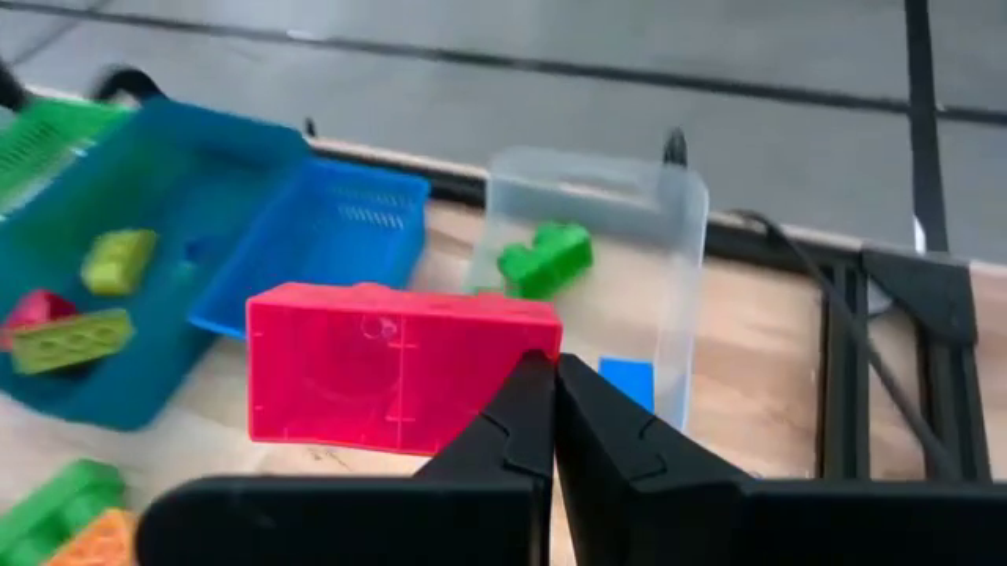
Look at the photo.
Pulling the blue tray at (337, 235) toward the side edge of the photo it's closest to: left or right? left
Where would the blue tray at (337, 235) land, bottom or top, once the image is given a quarter-turn counterclockwise? bottom
